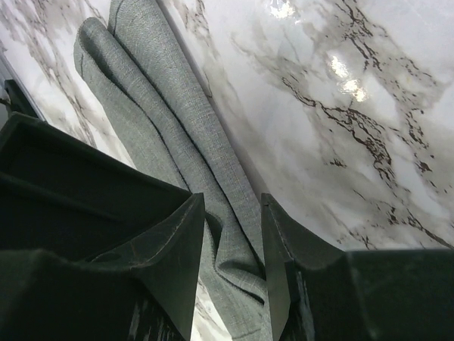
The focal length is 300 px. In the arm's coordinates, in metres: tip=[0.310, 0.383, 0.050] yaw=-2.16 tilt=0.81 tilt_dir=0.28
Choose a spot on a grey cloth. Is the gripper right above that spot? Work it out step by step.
Grey cloth: at (132, 64)
Spot straight below the gripper: (268, 178)
Offset right in the image: about -0.095 m
Offset up in the image: about 0.061 m
Image right, in the arm's axes = (cos(yaw), sin(yaw)) = (cos(-2.16), sin(-2.16)) = (-0.556, -0.831)
Image up, in the arm's axes = (-sin(yaw), cos(yaw)) = (0.831, -0.556)
Move = offset right * image right + offset up * image up = -0.095 * (-0.556, -0.831) + 0.061 * (0.831, -0.556) = (0.104, 0.045) m
Target = tip + move = (0.310, 0.383) + (0.104, 0.045) = (0.414, 0.428) m
Distance to move = sqrt(0.104^2 + 0.045^2) = 0.113 m
Lined up (within 0.02 m)? 0.113 >= 0.02, so no
